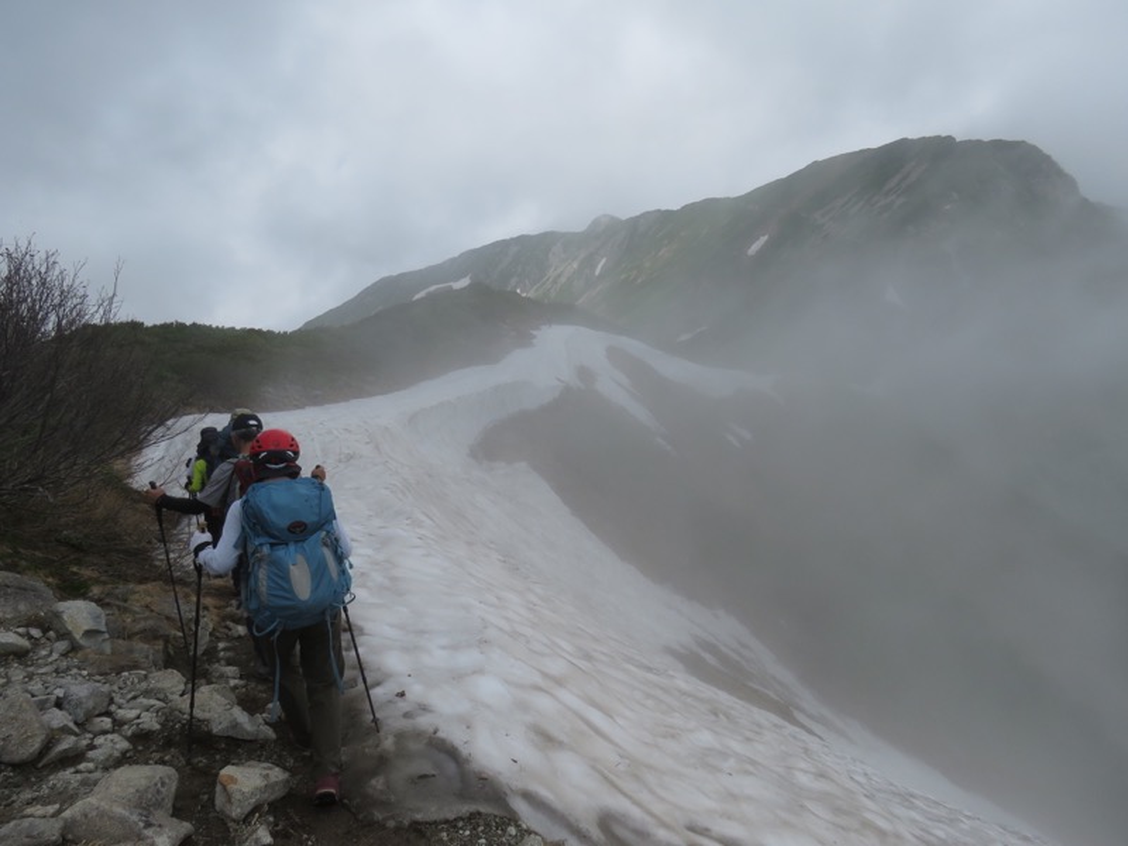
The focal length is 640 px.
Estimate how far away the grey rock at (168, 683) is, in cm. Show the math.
Edges: (144, 688), (186, 688)
Actual size ≈ 32.7 cm
Size in pixels = 186 − 144 = 42 px
Depth = focal length × actual size ÷ size in pixels = 640 × 32.7 ÷ 42 = 498.3 cm
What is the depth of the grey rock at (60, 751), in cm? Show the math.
Edges: (38, 761), (89, 741)
Actual size ≈ 35.0 cm
Size in pixels = √((89 − 38)² + (761 − 741)²) = 55 px
Depth = focal length × actual size ÷ size in pixels = 640 × 35.0 ÷ 55 = 407.3 cm
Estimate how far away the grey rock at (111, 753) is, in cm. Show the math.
Edges: (120, 735), (97, 767)
Actual size ≈ 26.4 cm
Size in pixels = √((120 − 97)² + (767 − 735)²) = 39 px
Depth = focal length × actual size ÷ size in pixels = 640 × 26.4 ÷ 39 = 433.2 cm
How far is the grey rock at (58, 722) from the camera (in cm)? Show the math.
Edges: (41, 708), (79, 733)
Actual size ≈ 30.7 cm
Size in pixels = √((79 − 41)² + (733 − 708)²) = 45 px
Depth = focal length × actual size ÷ size in pixels = 640 × 30.7 ÷ 45 = 436.6 cm
